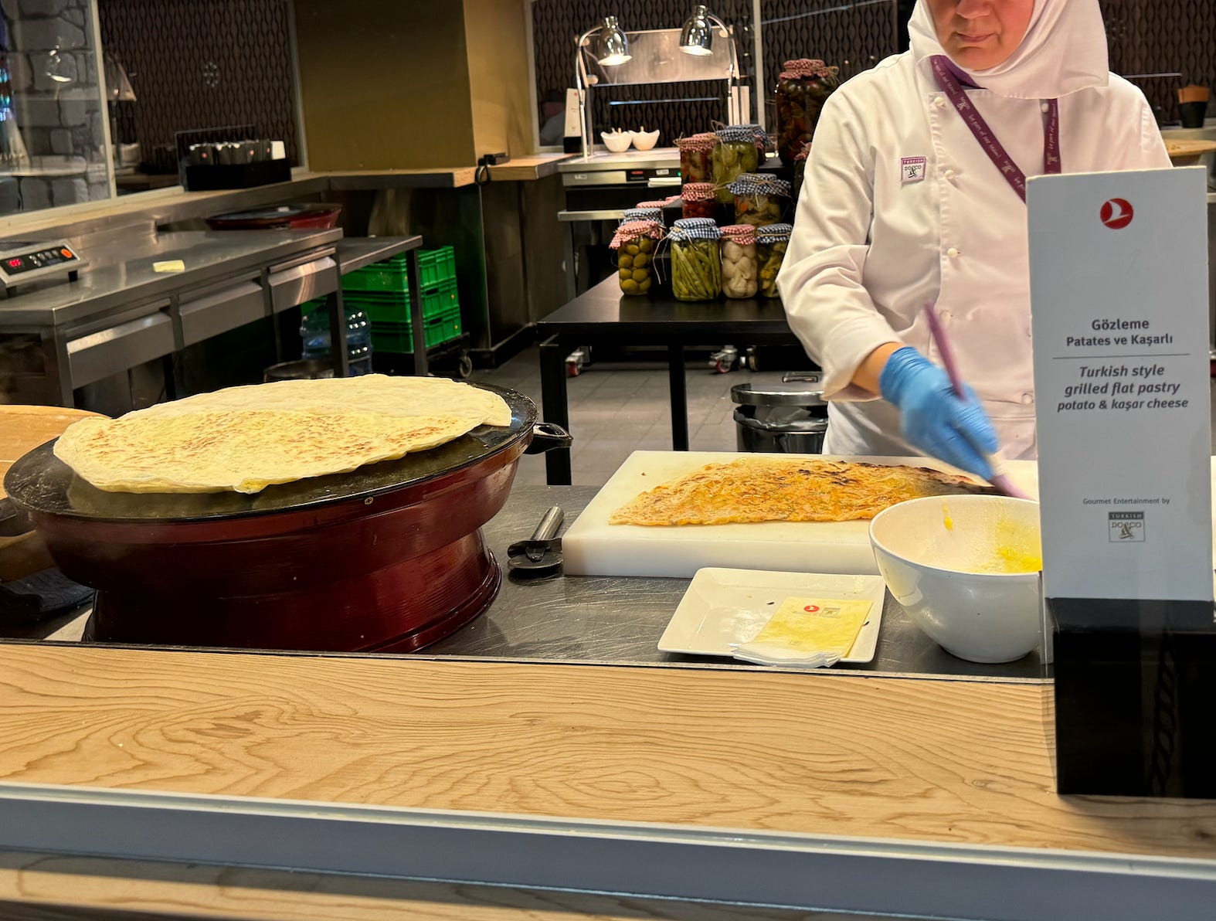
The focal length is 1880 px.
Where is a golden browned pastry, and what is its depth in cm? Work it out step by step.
Pixel: (787, 494)
Endpoints: (608, 520), (987, 487)
Span in the image = sqrt((987 - 608)^2 + (520 - 487)^2) = 380 px
Actual span ≈ 41.5 cm
Depth = focal length * actual span / span in the image = 1880 * 41.5 / 380 = 205.3 cm
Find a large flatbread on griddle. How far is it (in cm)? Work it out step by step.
Pixel: (273, 433)
Endpoints: (55, 455), (504, 404)
Span in the image = sqrt((504 - 55)^2 + (455 - 404)^2) = 452 px
Actual span ≈ 43.5 cm
Depth = focal length * actual span / span in the image = 1880 * 43.5 / 452 = 180.9 cm
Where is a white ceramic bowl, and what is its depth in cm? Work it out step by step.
Pixel: (961, 575)
Endpoints: (900, 503), (1035, 647)
Span in the image = sqrt((1035 - 900)^2 + (647 - 503)^2) = 197 px
Actual span ≈ 17.0 cm
Depth = focal length * actual span / span in the image = 1880 * 17.0 / 197 = 162.2 cm
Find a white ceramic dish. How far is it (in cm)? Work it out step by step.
Pixel: (759, 600)
Endpoints: (671, 617), (883, 597)
Span in the image = sqrt((883 - 671)^2 + (617 - 597)^2) = 213 px
Actual span ≈ 20.0 cm
Depth = focal length * actual span / span in the image = 1880 * 20.0 / 213 = 176.5 cm
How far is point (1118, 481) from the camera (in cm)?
124.4
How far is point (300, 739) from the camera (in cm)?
136.3
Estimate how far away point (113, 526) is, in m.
1.60
